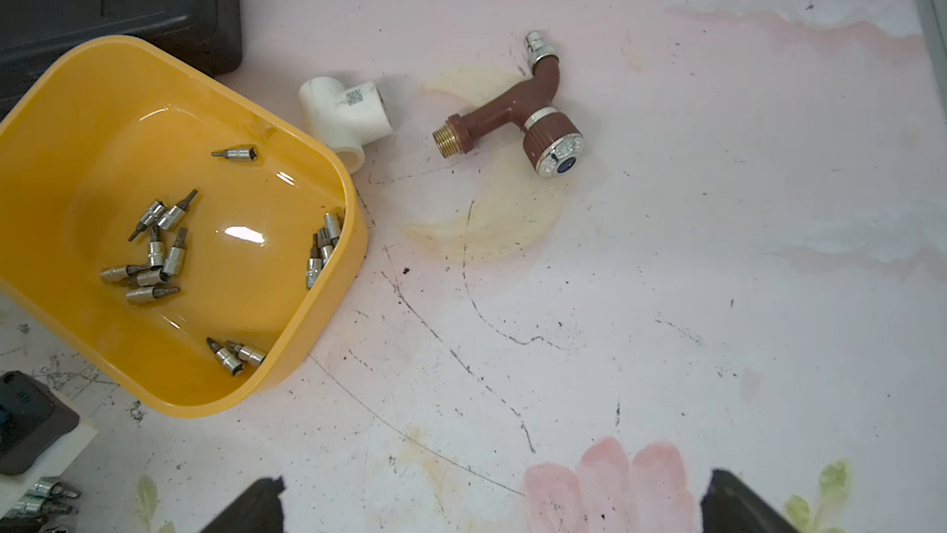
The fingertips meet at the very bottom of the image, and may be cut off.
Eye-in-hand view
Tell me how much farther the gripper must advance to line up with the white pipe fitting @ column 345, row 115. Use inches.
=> 10 inches
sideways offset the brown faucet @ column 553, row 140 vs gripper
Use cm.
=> Right: 4 centimeters
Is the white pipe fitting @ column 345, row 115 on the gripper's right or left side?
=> Left
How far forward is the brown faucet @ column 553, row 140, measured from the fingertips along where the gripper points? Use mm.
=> 230 millimeters
